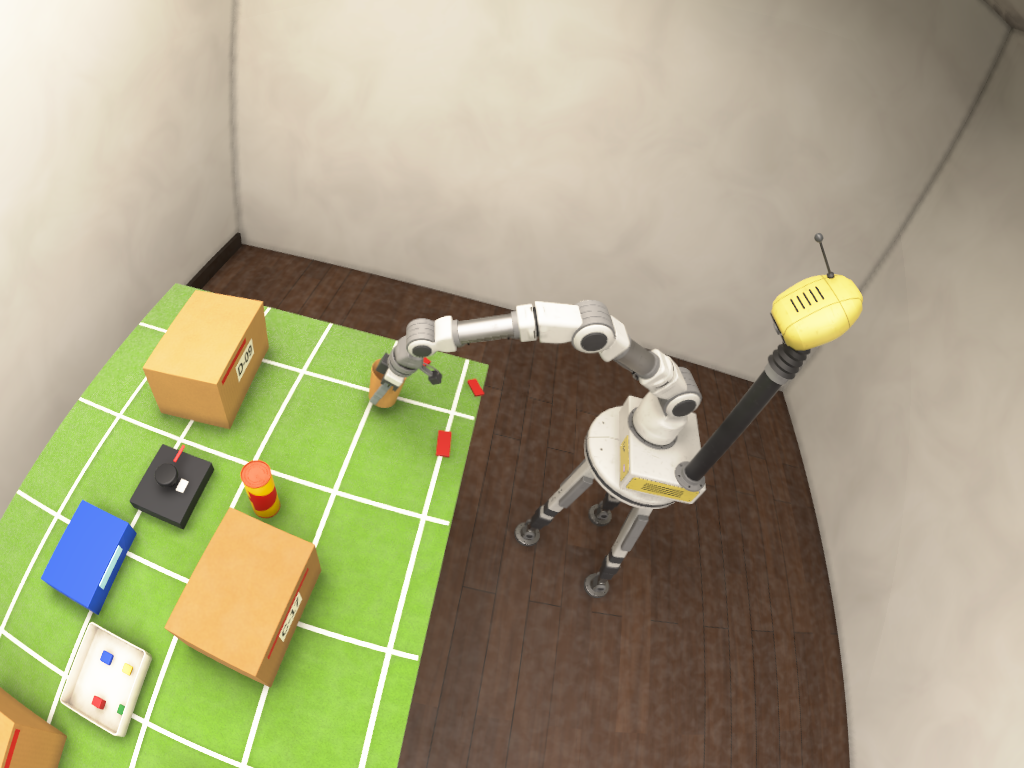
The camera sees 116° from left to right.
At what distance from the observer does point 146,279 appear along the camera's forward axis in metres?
1.832

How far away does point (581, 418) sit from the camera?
2333 mm

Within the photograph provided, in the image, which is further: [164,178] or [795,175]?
[795,175]

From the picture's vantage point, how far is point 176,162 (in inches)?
69.58

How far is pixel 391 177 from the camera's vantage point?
2.263 meters

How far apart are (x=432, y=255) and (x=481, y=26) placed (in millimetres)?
1195

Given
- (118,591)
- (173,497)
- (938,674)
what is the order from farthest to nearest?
(938,674) > (173,497) > (118,591)

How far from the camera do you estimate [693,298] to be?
8.280 feet

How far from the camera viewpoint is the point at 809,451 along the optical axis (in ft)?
8.091

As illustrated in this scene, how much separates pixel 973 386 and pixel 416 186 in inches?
103.36

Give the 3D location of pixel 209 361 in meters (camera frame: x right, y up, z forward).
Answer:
(-0.660, 0.049, 0.973)

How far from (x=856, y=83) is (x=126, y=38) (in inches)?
114.08

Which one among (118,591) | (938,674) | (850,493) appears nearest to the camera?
(118,591)

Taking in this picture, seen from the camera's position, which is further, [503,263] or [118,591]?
[503,263]

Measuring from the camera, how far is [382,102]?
6.532 ft

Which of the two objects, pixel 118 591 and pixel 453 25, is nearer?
pixel 118 591

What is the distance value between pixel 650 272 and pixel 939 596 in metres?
2.004

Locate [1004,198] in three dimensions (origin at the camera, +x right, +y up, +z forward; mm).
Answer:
(2045, 770, 1293)

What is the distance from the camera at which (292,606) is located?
75.7cm

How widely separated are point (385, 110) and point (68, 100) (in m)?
1.367

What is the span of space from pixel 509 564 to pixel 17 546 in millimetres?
1547

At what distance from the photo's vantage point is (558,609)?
5.526ft

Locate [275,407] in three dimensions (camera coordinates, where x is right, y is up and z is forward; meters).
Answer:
(-0.568, -0.056, 1.129)
